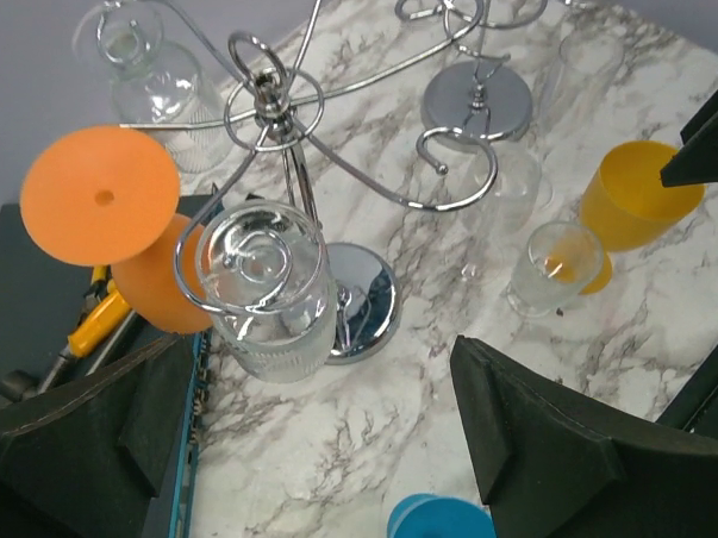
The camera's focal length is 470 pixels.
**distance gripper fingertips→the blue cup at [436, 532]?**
23.2 centimetres.

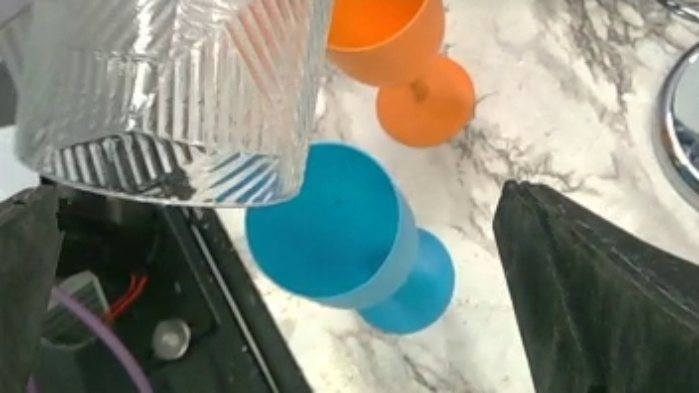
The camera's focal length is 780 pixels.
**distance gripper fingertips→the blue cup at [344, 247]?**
32.4 centimetres.

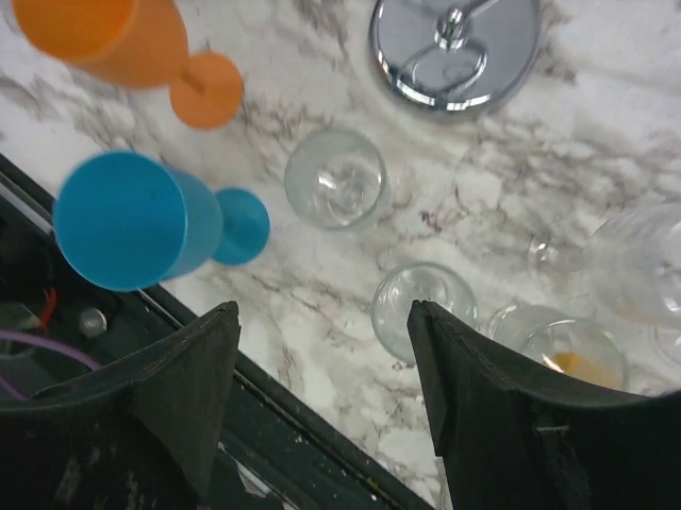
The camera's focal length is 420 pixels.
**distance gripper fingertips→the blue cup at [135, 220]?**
20.1 centimetres.

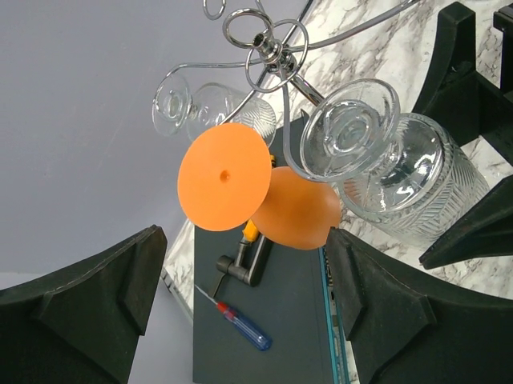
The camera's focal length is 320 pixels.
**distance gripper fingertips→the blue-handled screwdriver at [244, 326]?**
41.0 centimetres.

